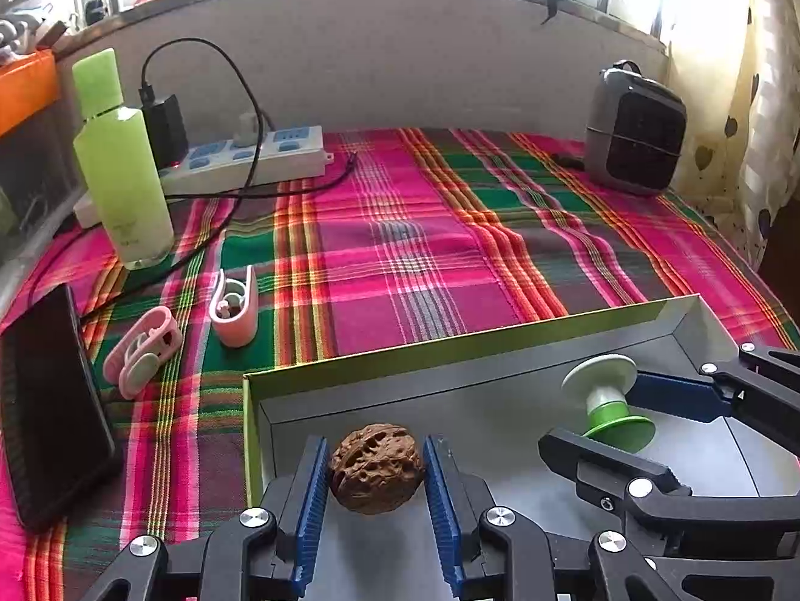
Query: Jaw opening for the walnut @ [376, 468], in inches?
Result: 1.1 in.
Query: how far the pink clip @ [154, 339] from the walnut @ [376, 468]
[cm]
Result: 12.7 cm.
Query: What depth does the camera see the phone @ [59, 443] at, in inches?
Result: 5.1 in.
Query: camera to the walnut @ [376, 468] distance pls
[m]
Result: 0.102 m.
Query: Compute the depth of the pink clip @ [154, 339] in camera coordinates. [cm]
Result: 15.8 cm.
